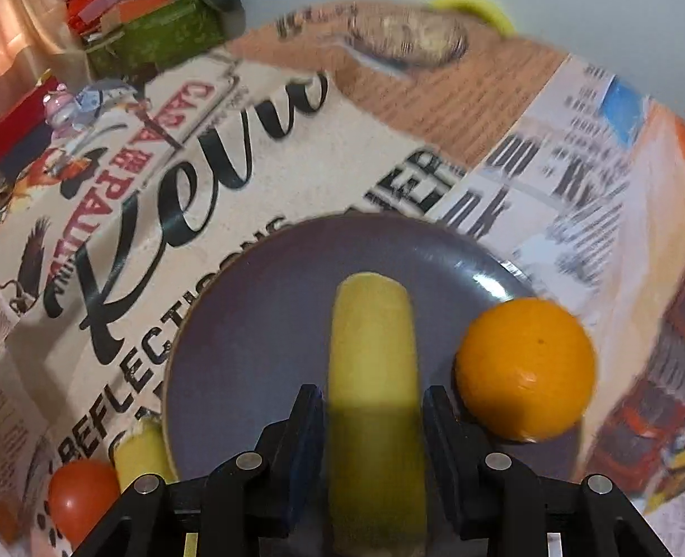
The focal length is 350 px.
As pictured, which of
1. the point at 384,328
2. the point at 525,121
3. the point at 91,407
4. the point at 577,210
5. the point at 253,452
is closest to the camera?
the point at 253,452

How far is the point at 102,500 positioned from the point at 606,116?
0.473 m

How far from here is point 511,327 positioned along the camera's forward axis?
123 millimetres

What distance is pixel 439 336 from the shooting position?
16.1cm

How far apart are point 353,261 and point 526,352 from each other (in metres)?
0.098

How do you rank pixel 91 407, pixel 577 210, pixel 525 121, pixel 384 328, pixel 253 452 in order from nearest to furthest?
1. pixel 253 452
2. pixel 384 328
3. pixel 91 407
4. pixel 577 210
5. pixel 525 121

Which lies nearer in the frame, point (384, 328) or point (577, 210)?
point (384, 328)

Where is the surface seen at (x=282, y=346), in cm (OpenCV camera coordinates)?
(-2.9, 3.2, 16.2)

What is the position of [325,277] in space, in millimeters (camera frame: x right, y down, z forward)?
(-9, -1, 178)

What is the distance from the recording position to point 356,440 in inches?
4.00

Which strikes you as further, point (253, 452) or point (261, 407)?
point (261, 407)

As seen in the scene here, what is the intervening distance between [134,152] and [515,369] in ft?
1.035

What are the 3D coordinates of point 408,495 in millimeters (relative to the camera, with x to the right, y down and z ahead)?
(20, 66, 90)

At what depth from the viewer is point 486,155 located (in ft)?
0.788

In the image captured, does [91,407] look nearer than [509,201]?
Yes

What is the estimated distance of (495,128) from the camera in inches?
10.02

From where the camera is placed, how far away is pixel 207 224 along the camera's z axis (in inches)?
8.47

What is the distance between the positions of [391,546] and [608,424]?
0.134 metres

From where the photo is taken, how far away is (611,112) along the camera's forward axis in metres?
0.242

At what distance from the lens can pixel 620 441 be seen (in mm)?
122

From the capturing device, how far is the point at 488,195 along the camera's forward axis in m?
0.220

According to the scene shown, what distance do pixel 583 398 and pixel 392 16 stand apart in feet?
1.347

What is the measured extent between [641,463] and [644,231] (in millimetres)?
164
